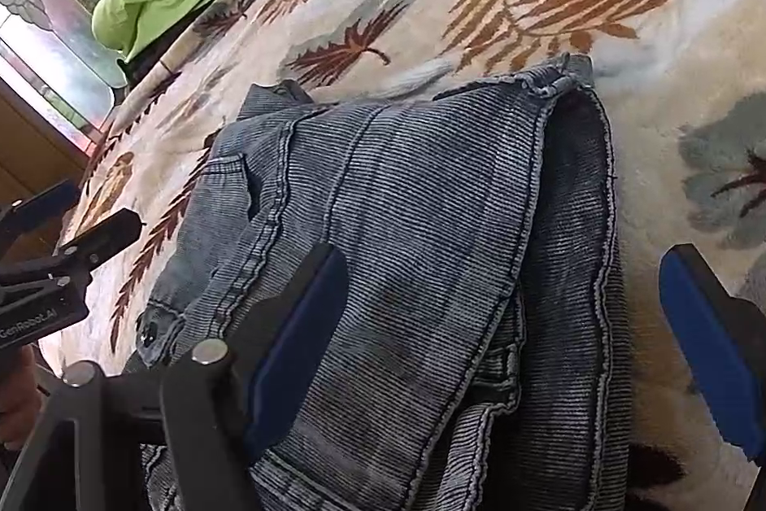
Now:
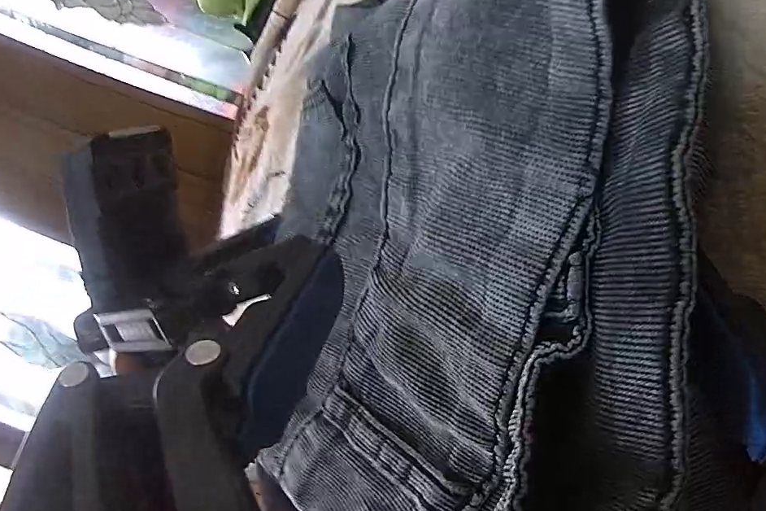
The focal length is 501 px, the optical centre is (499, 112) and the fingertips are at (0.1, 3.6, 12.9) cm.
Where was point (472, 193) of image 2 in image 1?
[414, 284]
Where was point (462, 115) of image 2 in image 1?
[416, 224]
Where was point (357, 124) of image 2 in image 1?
[285, 204]
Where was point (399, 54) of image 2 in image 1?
[353, 158]
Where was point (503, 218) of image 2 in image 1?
[439, 306]
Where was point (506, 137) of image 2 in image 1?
[451, 247]
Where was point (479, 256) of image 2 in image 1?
[421, 332]
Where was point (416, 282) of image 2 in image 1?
[353, 345]
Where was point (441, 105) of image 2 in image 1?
[396, 212]
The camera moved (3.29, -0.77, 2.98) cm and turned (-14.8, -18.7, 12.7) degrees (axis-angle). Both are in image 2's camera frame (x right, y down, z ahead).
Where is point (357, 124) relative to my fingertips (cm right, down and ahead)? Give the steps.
Match in image 1: (285, 204)
Lens distortion: too large to triangulate
Estimated depth ≈ 17.0 cm
Right of the camera ≈ -5.0 cm
Down from the camera ≈ 0.4 cm
Offset = (right, down, depth) − fingertips = (-5.0, 0.4, 17.0) − (0.1, 3.6, 12.9) = (-5.1, -3.2, 4.1) cm
Would closing now pinch that exact spot? no
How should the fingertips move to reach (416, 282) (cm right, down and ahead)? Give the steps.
Match in image 1: (353, 345)
Lens distortion: too large to triangulate
Estimated depth ≈ 12.6 cm
Right of the camera ≈ -2.2 cm
Down from the camera ≈ 4.5 cm
Offset = (right, down, depth) − fingertips = (-2.2, 4.5, 12.6) − (0.1, 3.6, 12.9) = (-2.3, 0.9, -0.3) cm
Would closing now pinch that exact spot? maybe
